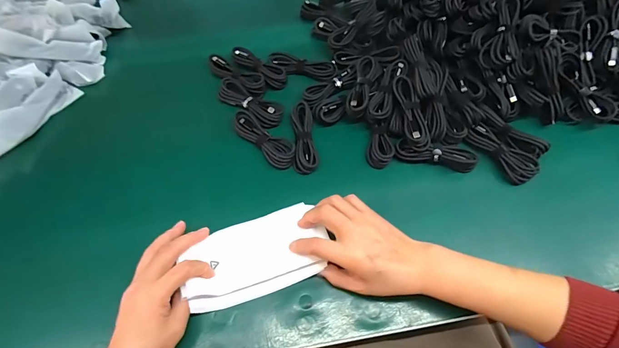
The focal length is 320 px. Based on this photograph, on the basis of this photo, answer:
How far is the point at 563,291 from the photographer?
30.9 centimetres

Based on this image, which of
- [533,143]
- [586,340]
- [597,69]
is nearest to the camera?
[586,340]

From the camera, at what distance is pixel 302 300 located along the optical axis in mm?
367

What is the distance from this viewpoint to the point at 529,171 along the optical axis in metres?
0.434

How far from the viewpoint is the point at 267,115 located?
1.582 ft

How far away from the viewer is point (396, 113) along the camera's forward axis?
46.8 centimetres

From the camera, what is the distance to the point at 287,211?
40.4 centimetres

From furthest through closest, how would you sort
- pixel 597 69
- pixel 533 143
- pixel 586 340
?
pixel 597 69 > pixel 533 143 > pixel 586 340

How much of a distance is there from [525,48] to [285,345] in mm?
517

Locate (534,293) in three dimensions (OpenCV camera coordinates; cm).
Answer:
(21.7, 11.6, 31.3)

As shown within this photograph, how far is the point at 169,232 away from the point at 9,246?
0.408m

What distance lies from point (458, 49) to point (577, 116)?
0.657 ft

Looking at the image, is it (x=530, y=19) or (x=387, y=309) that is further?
(x=530, y=19)

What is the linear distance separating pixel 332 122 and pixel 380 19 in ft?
0.625

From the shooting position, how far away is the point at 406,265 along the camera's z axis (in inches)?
13.06

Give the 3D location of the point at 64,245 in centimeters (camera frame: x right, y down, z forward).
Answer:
(-46.3, 13.5, 61.2)

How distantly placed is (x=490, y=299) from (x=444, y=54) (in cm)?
36.9

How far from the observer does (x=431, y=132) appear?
1.517ft

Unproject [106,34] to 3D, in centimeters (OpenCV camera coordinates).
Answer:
(-35.6, -24.4, 56.8)

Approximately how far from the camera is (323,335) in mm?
353

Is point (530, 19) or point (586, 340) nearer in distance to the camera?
point (586, 340)

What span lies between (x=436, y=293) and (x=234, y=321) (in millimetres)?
217

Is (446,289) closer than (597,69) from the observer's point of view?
Yes
